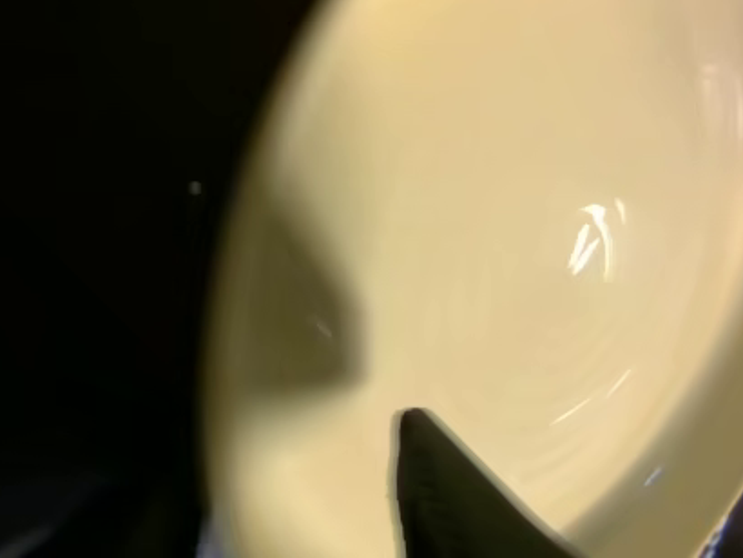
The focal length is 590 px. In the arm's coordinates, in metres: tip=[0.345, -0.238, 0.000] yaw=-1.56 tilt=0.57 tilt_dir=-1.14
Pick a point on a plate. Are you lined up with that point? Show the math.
Plate: at (548, 203)
Going straight down, the gripper lands at: (267, 422)
Offset right in the image ~ 0.065 m
Offset up in the image ~ 0.032 m
Image right, in the arm's axes = (cos(yaw), sin(yaw)) = (cos(-1.56), sin(-1.56)) = (0.011, -1.000)
Image up, in the arm's axes = (-sin(yaw), cos(yaw)) = (1.000, 0.011)
Move = offset right * image right + offset up * image up = 0.065 * (0.011, -1.000) + 0.032 * (1.000, 0.011) = (0.033, -0.065) m
Target = tip + move = (0.345, -0.238) + (0.033, -0.065) = (0.378, -0.303) m
Distance to move = sqrt(0.033**2 + (-0.065)**2) = 0.073 m
Lined up (within 0.02 m)? 0.073 >= 0.02, so no
